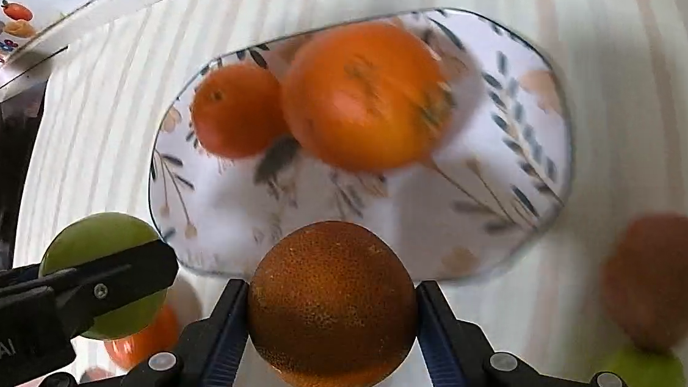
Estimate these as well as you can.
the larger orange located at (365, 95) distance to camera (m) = 0.150
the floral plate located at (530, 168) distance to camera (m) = 0.177
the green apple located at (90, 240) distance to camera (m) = 0.124
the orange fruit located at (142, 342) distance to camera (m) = 0.219
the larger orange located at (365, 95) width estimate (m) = 0.078
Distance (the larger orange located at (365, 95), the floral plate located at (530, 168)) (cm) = 9.8
